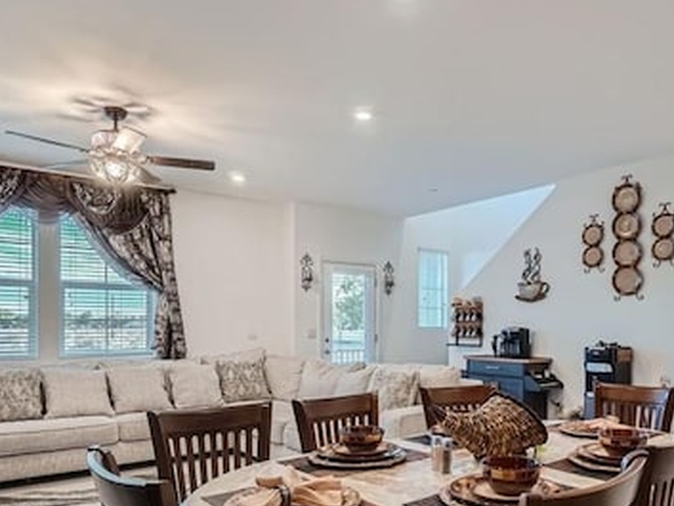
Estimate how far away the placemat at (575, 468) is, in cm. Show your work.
Edges: (547, 463), (611, 477)
Actual size: about 22.7 cm
Size in pixels = sqrt((611 - 547)^2 + (477 - 463)^2) = 66 px
Focal length: about 570 px
Depth = focal length * actual size / size in pixels = 570 * 22.7 / 66 = 196.0 cm
